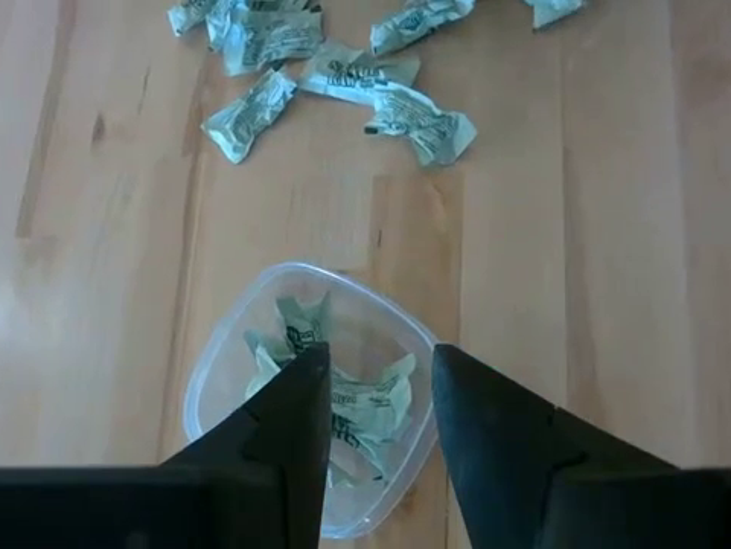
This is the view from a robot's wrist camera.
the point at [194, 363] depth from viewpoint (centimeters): 24.1
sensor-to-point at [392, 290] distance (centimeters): 22.9
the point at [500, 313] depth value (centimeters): 21.7
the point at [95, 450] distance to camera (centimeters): 24.2
